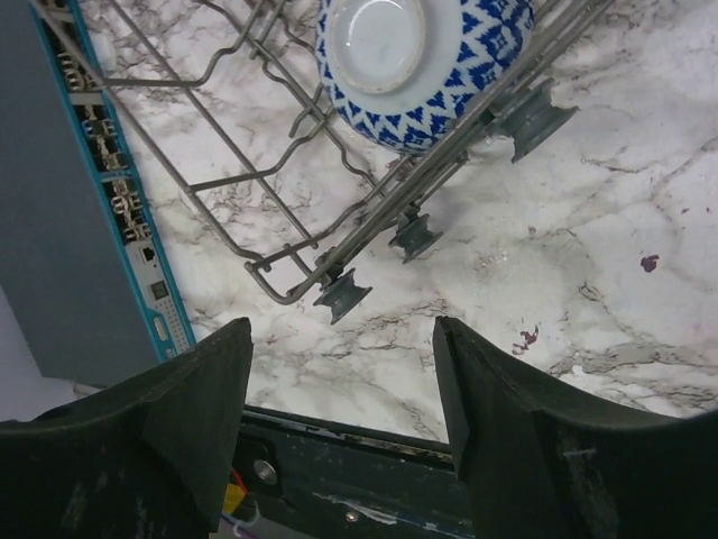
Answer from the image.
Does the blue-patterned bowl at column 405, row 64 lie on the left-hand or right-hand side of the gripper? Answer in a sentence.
For alignment with the blue-patterned bowl at column 405, row 64, the direction of travel is right.
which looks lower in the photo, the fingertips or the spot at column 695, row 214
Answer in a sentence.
The fingertips are lower in the photo.
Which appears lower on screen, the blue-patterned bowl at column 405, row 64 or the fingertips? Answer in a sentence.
The fingertips are lower in the 2D image.
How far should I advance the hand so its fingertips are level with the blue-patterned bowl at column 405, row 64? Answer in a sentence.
Moving straight along its axis, the tool tip reaches the level of the blue-patterned bowl at column 405, row 64 after 4.5 in.
